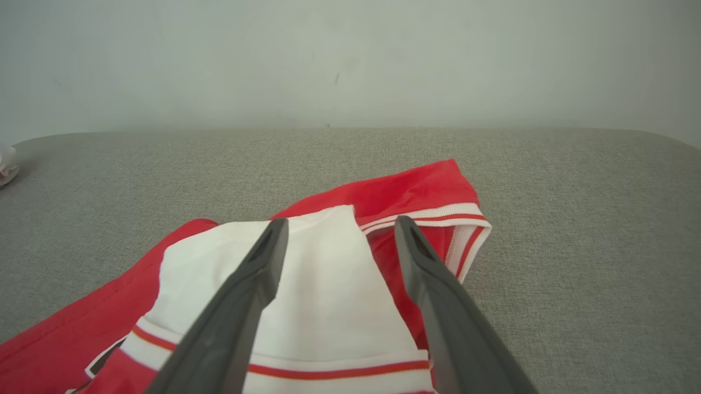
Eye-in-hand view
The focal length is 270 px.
Which lies at the greater depth: the spot at (264, 91) or the spot at (436, 32)?
spot at (264, 91)

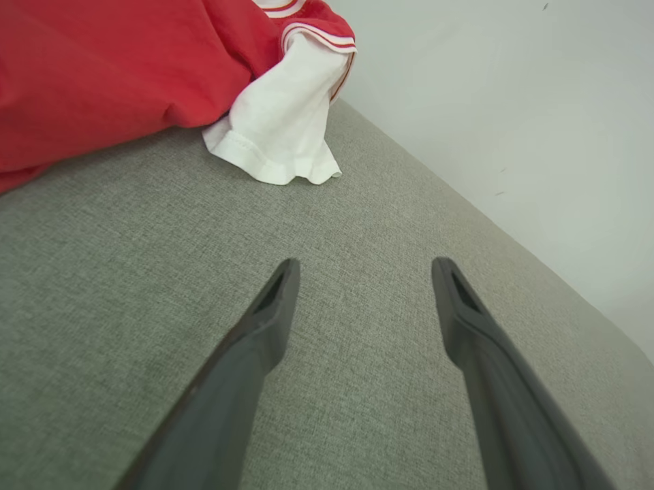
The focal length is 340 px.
Which lies at the greater depth: the spot at (460, 306) or the garment @ (62, 75)?
garment @ (62, 75)

